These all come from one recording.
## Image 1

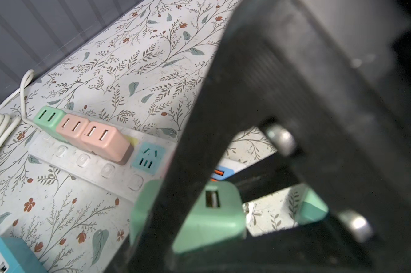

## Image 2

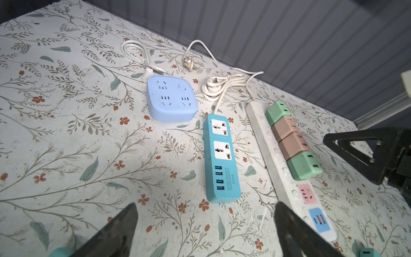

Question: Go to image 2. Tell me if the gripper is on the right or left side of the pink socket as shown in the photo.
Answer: left

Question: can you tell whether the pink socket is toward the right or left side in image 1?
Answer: left

